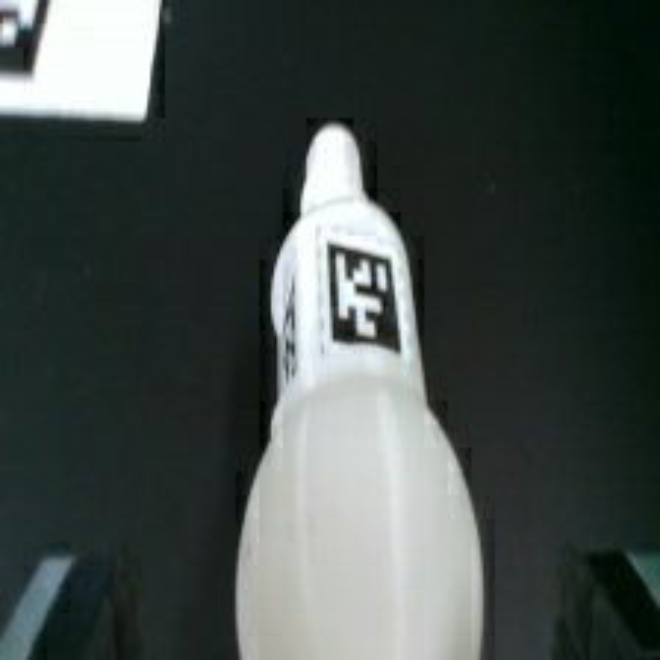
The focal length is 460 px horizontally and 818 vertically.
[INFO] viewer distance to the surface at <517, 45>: 8.4 inches
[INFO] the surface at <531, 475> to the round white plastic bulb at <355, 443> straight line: 3.3 inches
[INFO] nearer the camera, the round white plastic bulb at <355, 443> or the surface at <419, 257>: the round white plastic bulb at <355, 443>
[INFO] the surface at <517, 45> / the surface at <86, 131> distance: 7.4 inches
